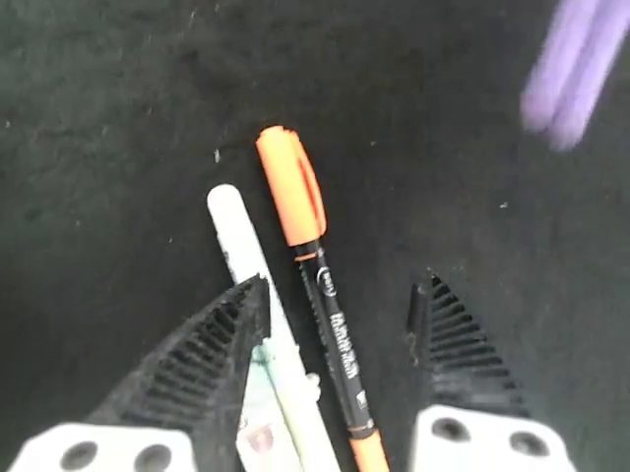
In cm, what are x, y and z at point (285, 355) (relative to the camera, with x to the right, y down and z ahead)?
(-0.8, 4.2, 14.9)

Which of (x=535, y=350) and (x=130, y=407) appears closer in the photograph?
(x=130, y=407)

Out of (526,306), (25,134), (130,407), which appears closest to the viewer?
(130,407)

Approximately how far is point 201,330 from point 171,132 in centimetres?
7.8

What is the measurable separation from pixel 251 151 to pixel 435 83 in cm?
8.1

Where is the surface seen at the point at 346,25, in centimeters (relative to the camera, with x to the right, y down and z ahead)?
(1.4, -7.9, 17.1)

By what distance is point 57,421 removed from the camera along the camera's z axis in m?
0.145

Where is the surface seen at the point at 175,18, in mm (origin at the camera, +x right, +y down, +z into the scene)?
(-46, -74, 155)

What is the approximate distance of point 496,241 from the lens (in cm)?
18.7

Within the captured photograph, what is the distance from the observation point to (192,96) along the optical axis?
0.156 metres

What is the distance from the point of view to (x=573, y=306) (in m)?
0.196

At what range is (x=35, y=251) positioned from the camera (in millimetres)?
144

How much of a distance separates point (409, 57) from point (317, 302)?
10.3 centimetres

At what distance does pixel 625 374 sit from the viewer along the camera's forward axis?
0.202 metres

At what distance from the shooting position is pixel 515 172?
0.624 ft

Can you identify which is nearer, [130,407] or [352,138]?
[130,407]

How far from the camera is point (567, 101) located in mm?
197

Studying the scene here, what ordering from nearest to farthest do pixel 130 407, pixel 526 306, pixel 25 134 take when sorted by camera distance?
1. pixel 130 407
2. pixel 25 134
3. pixel 526 306

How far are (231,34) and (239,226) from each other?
2.74 inches

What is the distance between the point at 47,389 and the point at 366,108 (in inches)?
5.82

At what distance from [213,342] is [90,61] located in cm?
10.6

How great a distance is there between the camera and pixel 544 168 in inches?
7.64
